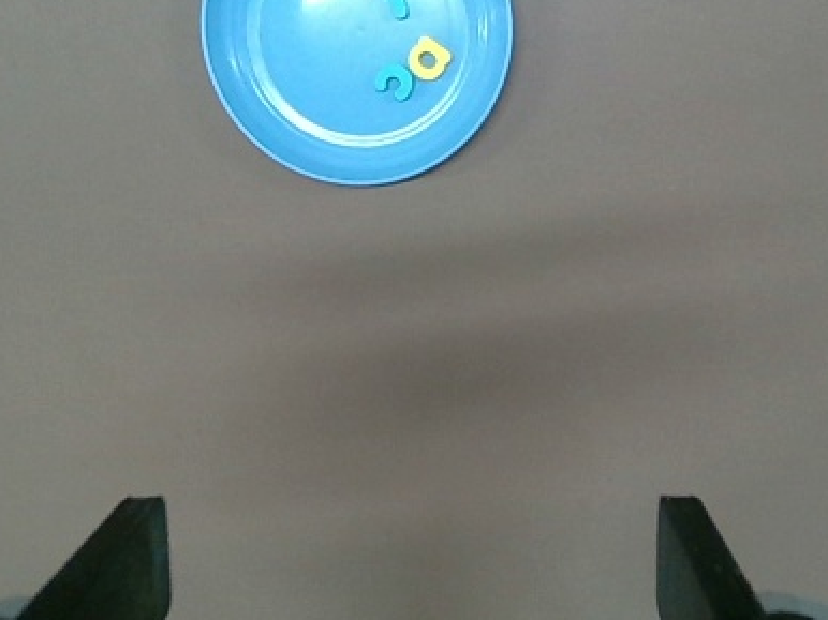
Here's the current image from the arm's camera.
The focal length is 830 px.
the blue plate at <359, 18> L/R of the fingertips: left
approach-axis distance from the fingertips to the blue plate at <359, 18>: 39 cm
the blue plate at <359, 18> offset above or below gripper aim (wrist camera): up: 15 cm
